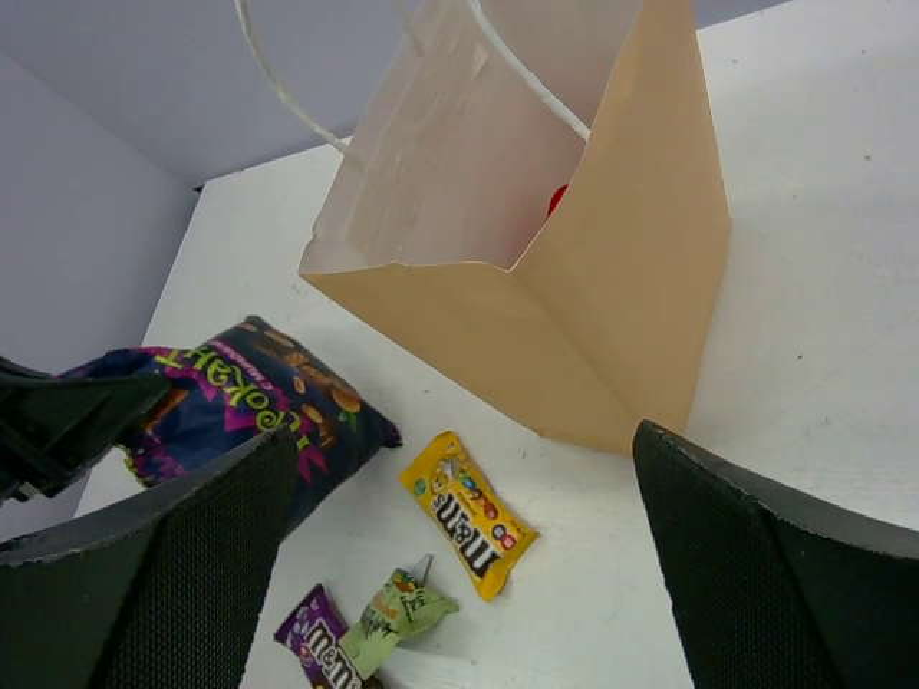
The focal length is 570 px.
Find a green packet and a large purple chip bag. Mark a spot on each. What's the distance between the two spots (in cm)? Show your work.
Green packet: pixel (404, 609), depth ≈ 41.9 cm
Large purple chip bag: pixel (250, 381), depth ≈ 40.3 cm
Difference across the image ≈ 20.2 cm
Depth difference = 41.9 − 40.3 = 1.6 cm
Straight-line distance = √(difference across the image² + depth difference²) = √(20.2² + 1.6²) = 20.3 cm
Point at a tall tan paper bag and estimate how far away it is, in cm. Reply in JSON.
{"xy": [569, 319], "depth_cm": 23.2}
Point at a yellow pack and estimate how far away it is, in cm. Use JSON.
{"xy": [490, 537], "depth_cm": 42.3}
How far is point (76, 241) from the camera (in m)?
0.804
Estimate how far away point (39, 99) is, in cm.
77.5
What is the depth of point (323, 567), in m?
0.515
